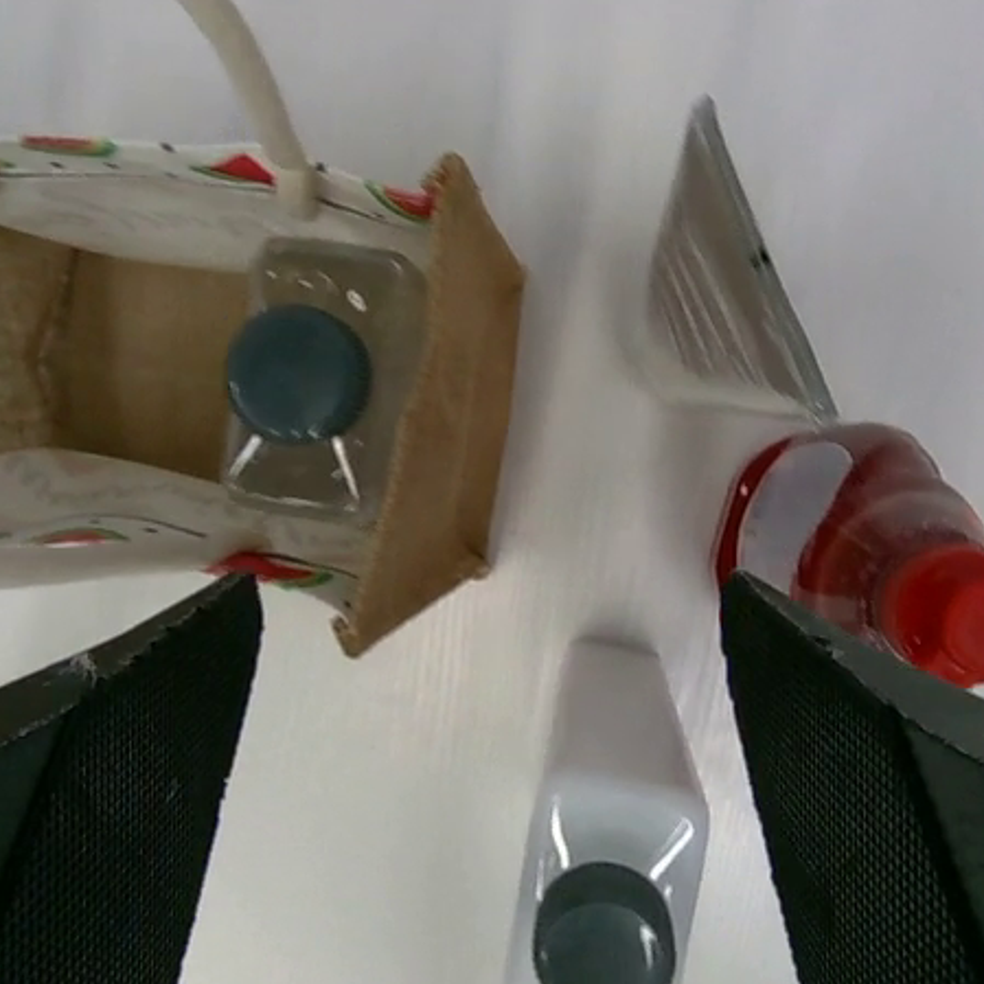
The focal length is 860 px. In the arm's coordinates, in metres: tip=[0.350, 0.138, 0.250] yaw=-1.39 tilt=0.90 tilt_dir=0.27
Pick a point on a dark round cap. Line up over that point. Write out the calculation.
Dark round cap: at (296, 362)
Going straight down, the gripper lands at: (548, 526)
Error right in the picture ≈ -0.054 m
Error up in the picture ≈ 0.048 m
Picture right, in the arm's axes = (cos(yaw), sin(yaw)) = (cos(-1.39), sin(-1.39)) = (0.180, -0.984)
Picture up, in the arm's axes = (-sin(yaw), cos(yaw)) = (0.984, 0.180)
Move = error right · picture right + error up · picture up = -0.054 · (0.180, -0.984) + 0.048 · (0.984, 0.180) = (0.038, 0.062) m
Goal = tip + move = (0.350, 0.138) + (0.038, 0.062) = (0.388, 0.200) m
Length of the move = √(0.038² + 0.062²) = 0.073 m
Lined up to begin with (within 0.02 m)? 0.073 ≥ 0.02, so no
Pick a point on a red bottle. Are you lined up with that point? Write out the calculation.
Red bottle: at (842, 513)
Going straight down, the gripper lands at: (548, 526)
Error right in the picture ≈ 0.085 m
Error up in the picture ≈ 0.011 m
Picture right, in the arm's axes = (cos(yaw), sin(yaw)) = (cos(-1.39), sin(-1.39)) = (0.180, -0.984)
Picture up, in the arm's axes = (-sin(yaw), cos(yaw)) = (0.984, 0.180)
Move = error right · picture right + error up · picture up = 0.085 · (0.180, -0.984) + 0.011 · (0.984, 0.180) = (0.026, -0.082) m
Goal = tip + move = (0.350, 0.138) + (0.026, -0.082) = (0.376, 0.056) m
Length of the move = √(0.026² + (-0.082)²) = 0.086 m
Lined up (within 0.02 m)? 0.086 ≥ 0.02, so no
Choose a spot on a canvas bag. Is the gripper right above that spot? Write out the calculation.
Canvas bag: at (29, 301)
Going straight down, the gripper lands at: (548, 526)
Error right in the picture ≈ -0.212 m
Error up in the picture ≈ 0.093 m
Picture right, in the arm's axes = (cos(yaw), sin(yaw)) = (cos(-1.39), sin(-1.39)) = (0.180, -0.984)
Picture up, in the arm's axes = (-sin(yaw), cos(yaw)) = (0.984, 0.180)
Move = error right · picture right + error up · picture up = -0.212 · (0.180, -0.984) + 0.093 · (0.984, 0.180) = (0.053, 0.225) m
Goal = tip + move = (0.350, 0.138) + (0.053, 0.225) = (0.403, 0.363) m
Length of the move = √(0.053² + 0.225²) = 0.231 m
Lined up (within 0.02 m)? 0.231 ≥ 0.02, so no
